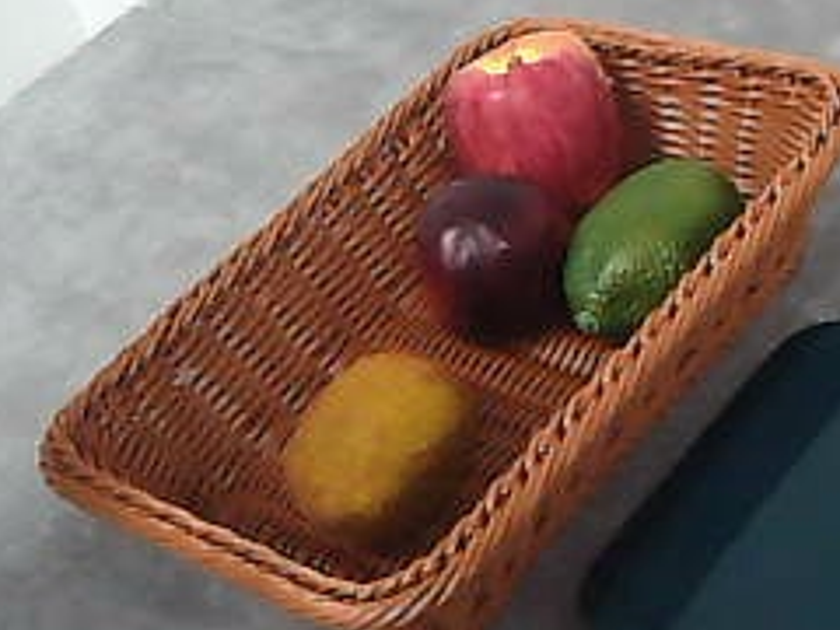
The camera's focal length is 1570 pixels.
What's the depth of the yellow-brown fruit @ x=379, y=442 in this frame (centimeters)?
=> Approximately 53.1 centimeters.
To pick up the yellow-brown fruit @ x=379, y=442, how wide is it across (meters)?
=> Looks like 0.061 meters.
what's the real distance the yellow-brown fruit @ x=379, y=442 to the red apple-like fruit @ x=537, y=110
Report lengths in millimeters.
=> Best guess: 160 millimeters.
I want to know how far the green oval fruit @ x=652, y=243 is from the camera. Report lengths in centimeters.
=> Roughly 56.4 centimeters.
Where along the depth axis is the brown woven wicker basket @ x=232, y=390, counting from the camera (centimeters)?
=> The depth is 60.5 centimeters.
